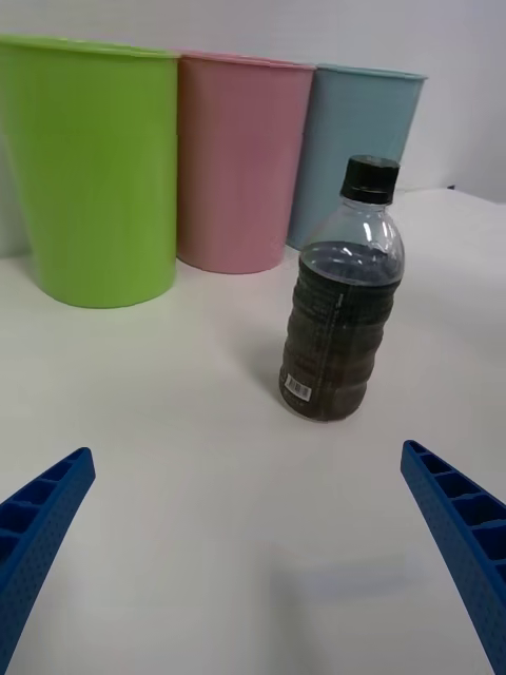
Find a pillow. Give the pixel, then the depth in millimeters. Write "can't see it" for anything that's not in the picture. can't see it
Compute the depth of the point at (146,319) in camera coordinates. 415 mm
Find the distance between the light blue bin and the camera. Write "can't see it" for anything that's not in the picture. 484 mm
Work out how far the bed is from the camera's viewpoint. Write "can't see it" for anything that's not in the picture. can't see it
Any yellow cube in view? no
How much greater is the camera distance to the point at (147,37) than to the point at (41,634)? 260 mm
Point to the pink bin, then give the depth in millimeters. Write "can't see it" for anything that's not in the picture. (240,161), 432 mm
